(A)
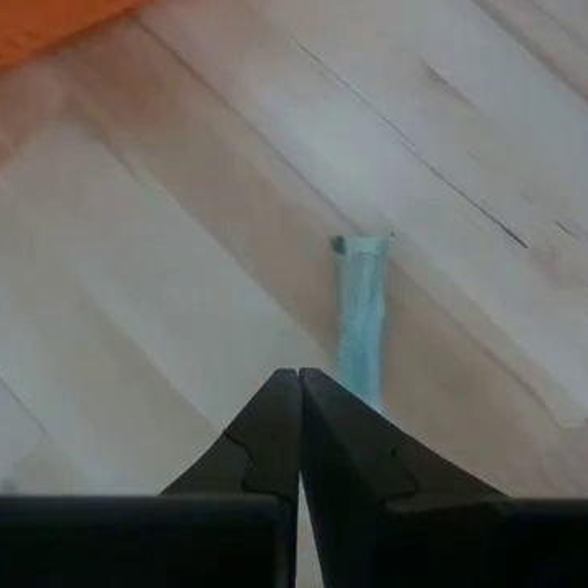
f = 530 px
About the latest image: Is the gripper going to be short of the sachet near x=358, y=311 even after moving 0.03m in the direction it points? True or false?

True.

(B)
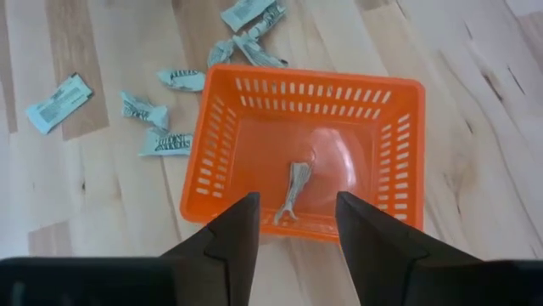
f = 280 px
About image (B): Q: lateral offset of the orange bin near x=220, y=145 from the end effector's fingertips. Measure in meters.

Left 0.052m.

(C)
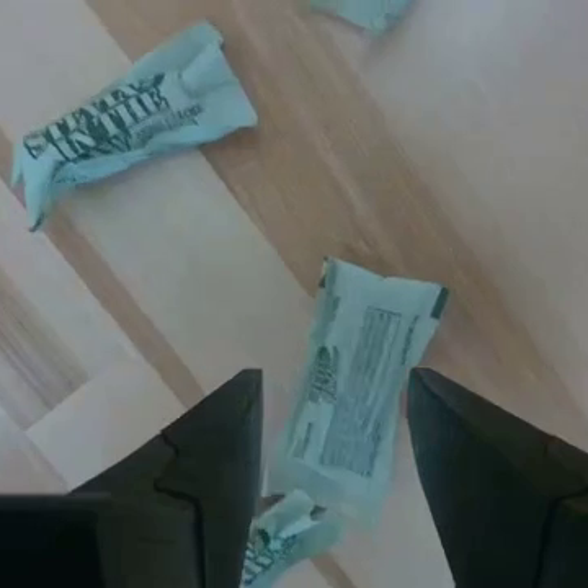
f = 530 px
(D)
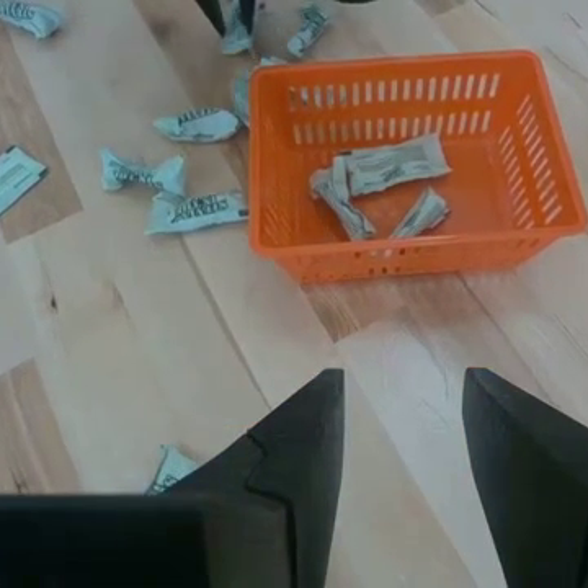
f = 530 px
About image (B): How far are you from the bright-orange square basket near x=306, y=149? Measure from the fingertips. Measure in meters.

0.135m.

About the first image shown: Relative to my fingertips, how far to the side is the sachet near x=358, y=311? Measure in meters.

Right 0.025m.

